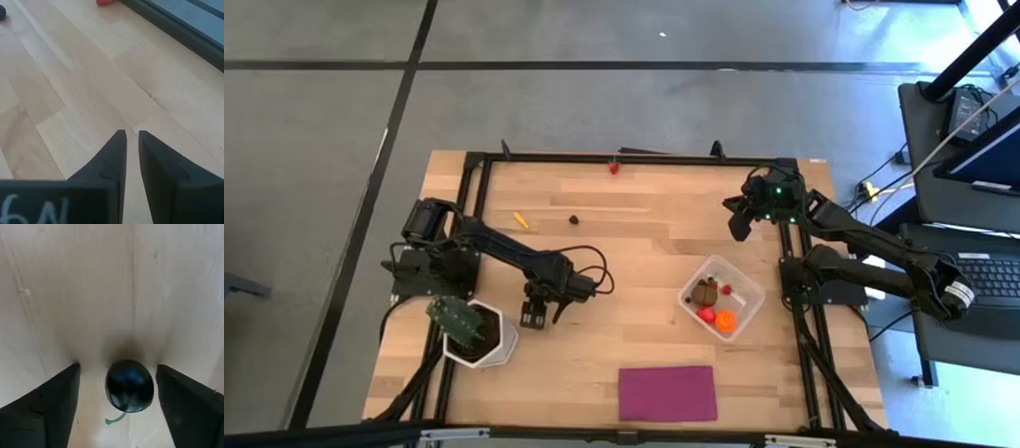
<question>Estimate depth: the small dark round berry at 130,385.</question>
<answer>About 3.8 inches.</answer>
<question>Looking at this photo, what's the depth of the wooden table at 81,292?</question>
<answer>About 3.3 inches.</answer>
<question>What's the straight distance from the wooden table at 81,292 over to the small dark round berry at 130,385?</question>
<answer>About 1.9 inches.</answer>
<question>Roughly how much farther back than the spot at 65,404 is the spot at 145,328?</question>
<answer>About 0.8 inches.</answer>
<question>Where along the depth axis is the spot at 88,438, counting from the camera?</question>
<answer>About 6.2 inches.</answer>
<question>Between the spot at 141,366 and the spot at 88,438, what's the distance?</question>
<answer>About 3.6 inches.</answer>
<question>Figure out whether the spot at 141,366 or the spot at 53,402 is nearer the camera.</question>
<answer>The spot at 53,402.</answer>
